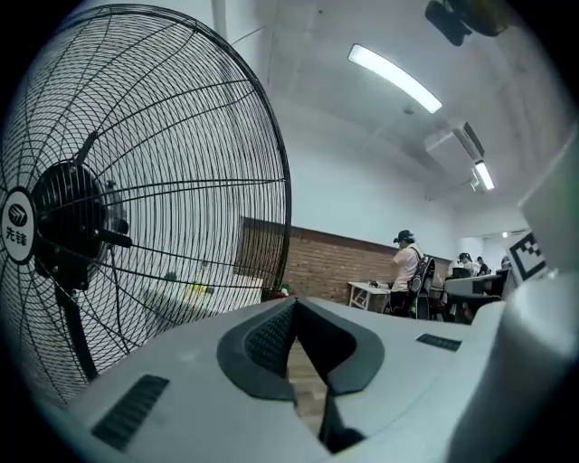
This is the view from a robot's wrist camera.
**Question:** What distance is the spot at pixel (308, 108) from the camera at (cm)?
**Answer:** 160.9 cm

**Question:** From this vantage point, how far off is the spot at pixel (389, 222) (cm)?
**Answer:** 204.0 cm

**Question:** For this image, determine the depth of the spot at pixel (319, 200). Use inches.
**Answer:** 72.8 in

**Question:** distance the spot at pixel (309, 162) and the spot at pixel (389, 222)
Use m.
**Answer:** 1.657 m

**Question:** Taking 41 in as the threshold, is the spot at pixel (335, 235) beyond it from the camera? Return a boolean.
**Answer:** True

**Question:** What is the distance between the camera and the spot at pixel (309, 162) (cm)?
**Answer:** 189.3 cm

